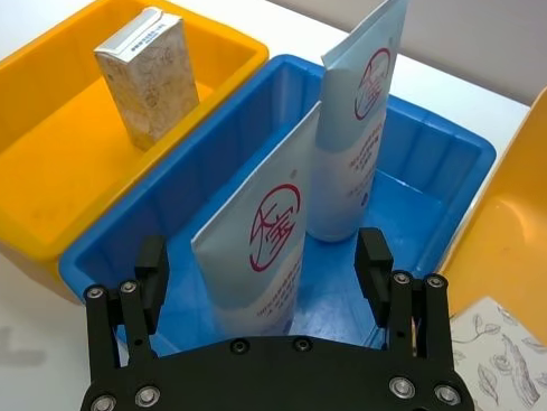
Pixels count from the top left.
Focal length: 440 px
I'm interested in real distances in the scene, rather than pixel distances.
Estimate the distance that separates pixel column 28, row 10 and pixel column 522, row 83. No need to be exact.

The distance is about 54cm.

Between pixel column 22, row 9 and pixel column 88, row 398, what's the distance? No need to be exact.

About 54cm apart.

Give me the range from the camera to pixel column 88, row 398. No need to be exact.

Maybe 11cm.

Need the closer of pixel column 522, row 83 and pixel column 28, row 10 to the camera.

Pixel column 522, row 83, by the look of it.

